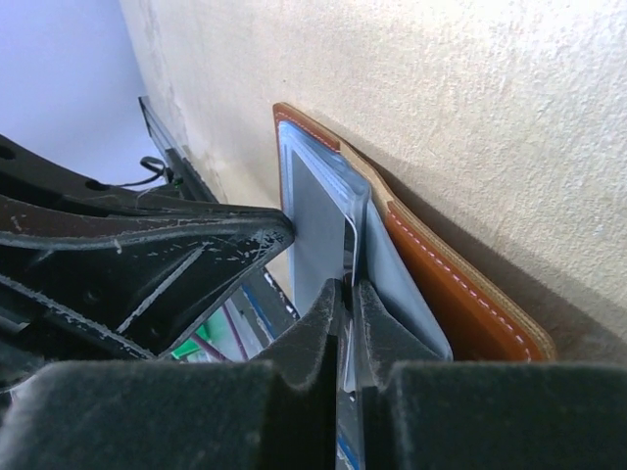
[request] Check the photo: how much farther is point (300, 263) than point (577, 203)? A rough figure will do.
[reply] approximately 12cm
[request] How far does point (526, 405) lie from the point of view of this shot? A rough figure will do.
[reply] approximately 3cm
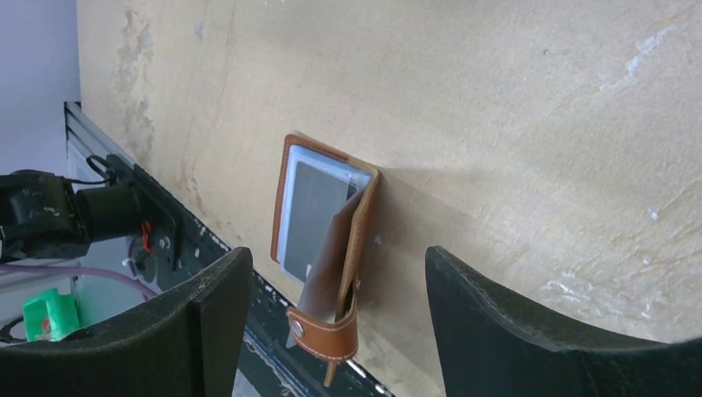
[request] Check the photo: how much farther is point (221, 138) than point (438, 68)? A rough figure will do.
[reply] approximately 15cm
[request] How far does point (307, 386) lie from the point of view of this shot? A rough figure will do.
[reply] approximately 34cm
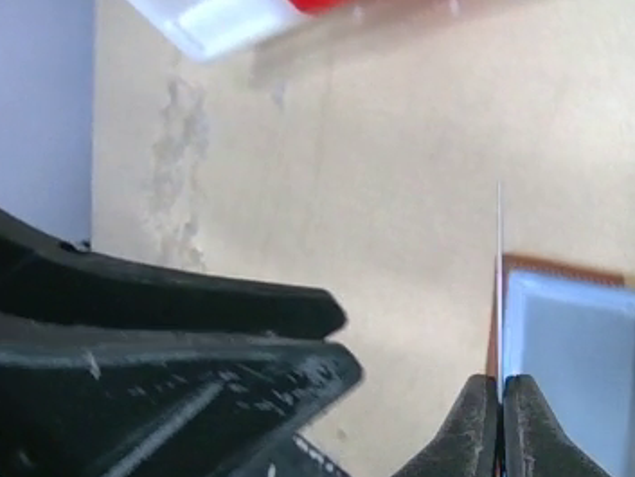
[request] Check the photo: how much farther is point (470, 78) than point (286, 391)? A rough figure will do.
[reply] approximately 9cm
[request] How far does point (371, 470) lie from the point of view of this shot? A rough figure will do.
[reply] approximately 38cm
